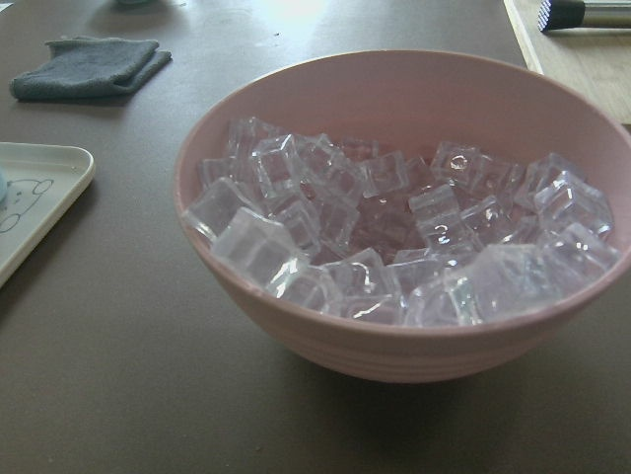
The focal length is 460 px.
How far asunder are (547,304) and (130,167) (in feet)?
1.077

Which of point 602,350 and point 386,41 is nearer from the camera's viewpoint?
point 602,350

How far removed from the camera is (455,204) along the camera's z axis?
9.32 inches

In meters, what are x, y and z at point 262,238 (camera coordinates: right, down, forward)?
(-0.018, 0.000, 0.158)

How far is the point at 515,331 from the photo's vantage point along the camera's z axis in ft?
0.438

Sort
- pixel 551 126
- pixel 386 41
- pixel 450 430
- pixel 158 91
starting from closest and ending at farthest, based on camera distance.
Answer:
pixel 450 430
pixel 551 126
pixel 158 91
pixel 386 41

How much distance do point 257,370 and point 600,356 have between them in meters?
0.174

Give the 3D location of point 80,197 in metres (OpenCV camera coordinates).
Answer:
(-0.177, -0.031, 0.345)

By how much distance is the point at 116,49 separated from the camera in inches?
20.11

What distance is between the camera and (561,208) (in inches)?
7.55

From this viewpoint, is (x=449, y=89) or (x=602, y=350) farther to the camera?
(x=449, y=89)

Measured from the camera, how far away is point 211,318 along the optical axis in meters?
0.261

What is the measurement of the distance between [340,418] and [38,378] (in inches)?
6.26

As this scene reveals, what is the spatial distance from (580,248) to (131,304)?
0.232 metres

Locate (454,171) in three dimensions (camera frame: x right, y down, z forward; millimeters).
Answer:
(77, -38, 256)

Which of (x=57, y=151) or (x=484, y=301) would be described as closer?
(x=484, y=301)

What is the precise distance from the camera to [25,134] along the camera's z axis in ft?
1.361

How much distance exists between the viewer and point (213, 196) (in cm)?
18.1

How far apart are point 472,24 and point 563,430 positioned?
47.1 cm

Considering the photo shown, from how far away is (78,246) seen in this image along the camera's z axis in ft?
1.012

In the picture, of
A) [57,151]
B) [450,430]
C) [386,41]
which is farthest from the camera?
[386,41]

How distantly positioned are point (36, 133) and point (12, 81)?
9.1 centimetres

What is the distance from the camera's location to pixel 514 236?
0.213 m
